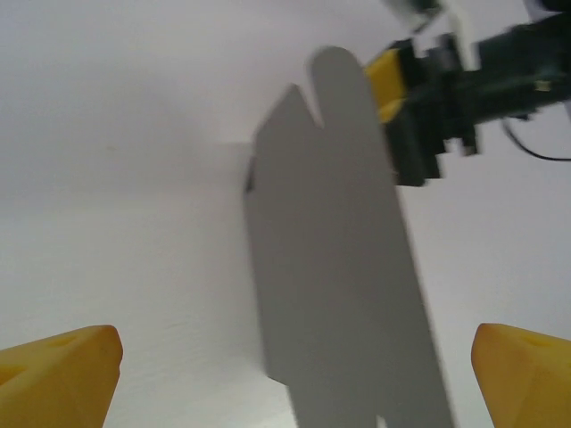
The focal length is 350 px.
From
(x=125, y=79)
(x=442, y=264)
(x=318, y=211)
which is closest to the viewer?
(x=318, y=211)

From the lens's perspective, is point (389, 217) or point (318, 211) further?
point (318, 211)

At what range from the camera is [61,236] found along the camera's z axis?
24.4cm

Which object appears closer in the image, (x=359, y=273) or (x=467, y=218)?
(x=359, y=273)

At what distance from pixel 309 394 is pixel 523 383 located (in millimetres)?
158

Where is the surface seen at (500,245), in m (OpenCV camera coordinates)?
(0.282, 0.041, 0.448)

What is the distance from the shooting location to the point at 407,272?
0.13 meters

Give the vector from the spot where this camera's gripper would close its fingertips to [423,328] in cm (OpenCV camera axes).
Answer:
(5.0, 0.8, 3.5)

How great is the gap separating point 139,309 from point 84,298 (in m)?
0.04

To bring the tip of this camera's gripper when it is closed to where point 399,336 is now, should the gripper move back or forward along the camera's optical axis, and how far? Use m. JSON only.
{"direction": "forward", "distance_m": 0.046}

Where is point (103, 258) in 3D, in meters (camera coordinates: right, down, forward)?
(-0.130, 0.032, 0.252)

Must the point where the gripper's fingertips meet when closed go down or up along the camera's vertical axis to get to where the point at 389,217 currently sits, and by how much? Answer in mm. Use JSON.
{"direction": "up", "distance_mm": 33}

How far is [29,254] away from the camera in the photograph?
233mm

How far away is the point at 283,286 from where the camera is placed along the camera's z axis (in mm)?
237

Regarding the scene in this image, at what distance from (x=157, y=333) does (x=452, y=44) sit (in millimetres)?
282

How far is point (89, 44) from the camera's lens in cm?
28.6

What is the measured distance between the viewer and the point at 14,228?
0.23m

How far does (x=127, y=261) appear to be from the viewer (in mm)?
258

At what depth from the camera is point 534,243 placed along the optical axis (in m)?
0.48

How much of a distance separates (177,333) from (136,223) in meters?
0.09

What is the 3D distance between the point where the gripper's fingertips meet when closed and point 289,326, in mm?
144

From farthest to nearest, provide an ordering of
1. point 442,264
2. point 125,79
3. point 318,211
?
point 442,264 > point 125,79 > point 318,211

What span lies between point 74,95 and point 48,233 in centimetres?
11.0

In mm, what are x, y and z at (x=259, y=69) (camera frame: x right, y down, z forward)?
(-24, -148, 356)

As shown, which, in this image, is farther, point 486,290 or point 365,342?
point 486,290

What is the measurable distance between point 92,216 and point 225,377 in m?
0.16

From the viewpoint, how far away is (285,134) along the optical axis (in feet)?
0.70
